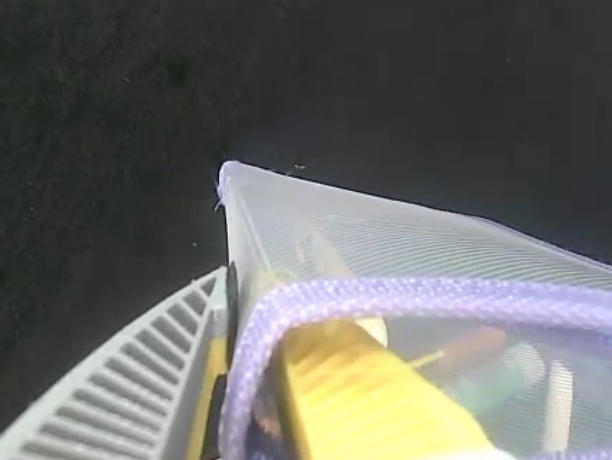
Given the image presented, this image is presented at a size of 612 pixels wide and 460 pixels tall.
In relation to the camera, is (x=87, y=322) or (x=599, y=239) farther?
(x=599, y=239)

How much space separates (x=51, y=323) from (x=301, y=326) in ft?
0.627

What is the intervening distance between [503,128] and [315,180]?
0.105 metres

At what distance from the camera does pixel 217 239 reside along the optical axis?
0.290m

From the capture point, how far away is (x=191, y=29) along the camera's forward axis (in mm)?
288

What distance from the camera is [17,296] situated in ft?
0.879

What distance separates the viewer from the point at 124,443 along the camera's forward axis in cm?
8.8

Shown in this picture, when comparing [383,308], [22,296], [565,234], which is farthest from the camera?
[565,234]

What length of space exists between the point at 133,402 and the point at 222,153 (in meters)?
0.205

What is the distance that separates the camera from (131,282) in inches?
11.03

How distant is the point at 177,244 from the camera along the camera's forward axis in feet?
0.937

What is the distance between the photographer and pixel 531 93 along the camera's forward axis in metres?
0.335

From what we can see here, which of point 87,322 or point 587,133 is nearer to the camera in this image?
point 87,322

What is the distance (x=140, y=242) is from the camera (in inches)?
11.07

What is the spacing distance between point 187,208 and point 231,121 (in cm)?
4.4

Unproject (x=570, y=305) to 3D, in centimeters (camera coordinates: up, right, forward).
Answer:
(-1.3, 4.7, 11.8)

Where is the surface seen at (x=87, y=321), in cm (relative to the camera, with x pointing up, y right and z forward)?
(-3.8, -9.2, 27.5)
